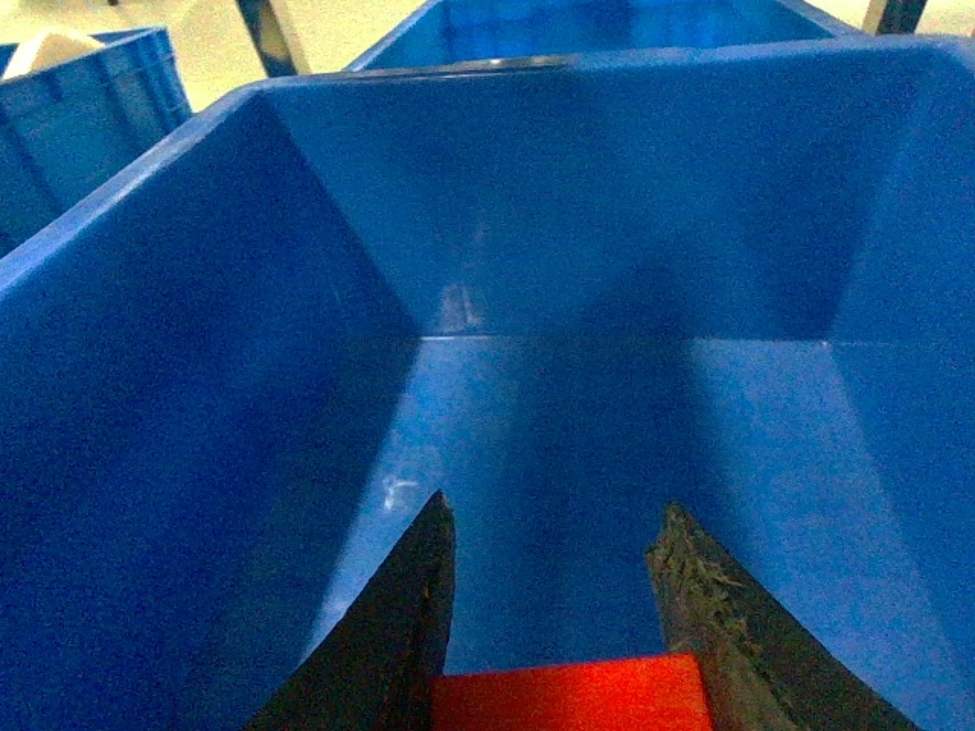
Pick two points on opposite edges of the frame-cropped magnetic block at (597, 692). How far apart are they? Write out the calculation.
True size ≈ 3.5 cm
Edges: (431, 692), (704, 692)
Apparent size = 704 − 431 = 273 px
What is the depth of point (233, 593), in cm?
29.4
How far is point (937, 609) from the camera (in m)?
0.250
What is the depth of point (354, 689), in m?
0.063
